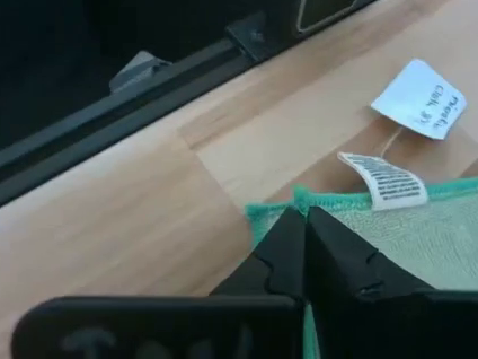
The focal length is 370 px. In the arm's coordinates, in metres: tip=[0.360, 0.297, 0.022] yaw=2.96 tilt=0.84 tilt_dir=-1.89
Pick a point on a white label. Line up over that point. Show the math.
White label: pixel (384, 178)
Spot straight below the gripper: (278, 244)
Error right in the picture ≈ 0.040 m
Error up in the picture ≈ 0.025 m
Picture right, in the arm's axes = (cos(yaw), sin(yaw)) = (cos(2.96), sin(2.96)) = (-0.984, 0.181)
Picture up, in the arm's axes = (-sin(yaw), cos(yaw)) = (-0.181, -0.984)
Move = error right × picture right + error up × picture up = 0.040 × (-0.984, 0.181) + 0.025 × (-0.181, -0.984) = (-0.044, -0.017) m
Goal = tip + move = (0.360, 0.297) + (-0.044, -0.017) = (0.316, 0.280) m
Distance to move = √((-0.044)² + (-0.017)²) = 0.047 m
Already lined up (within 0.02 m)? 0.047 ≥ 0.02, so no
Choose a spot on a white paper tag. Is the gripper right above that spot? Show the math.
White paper tag: pixel (419, 96)
Spot straight below the gripper: (278, 244)
Error right in the picture ≈ 0.069 m
Error up in the picture ≈ 0.073 m
Picture right, in the arm's axes = (cos(yaw), sin(yaw)) = (cos(2.96), sin(2.96)) = (-0.984, 0.181)
Picture up, in the arm's axes = (-sin(yaw), cos(yaw)) = (-0.181, -0.984)
Move = error right × picture right + error up × picture up = 0.069 × (-0.984, 0.181) + 0.073 × (-0.181, -0.984) = (-0.081, -0.059) m
Goal = tip + move = (0.360, 0.297) + (-0.081, -0.059) = (0.279, 0.238) m
Distance to move = √((-0.081)² + (-0.059)²) = 0.100 m
Lined up (within 0.02 m)? 0.100 ≥ 0.02, so no
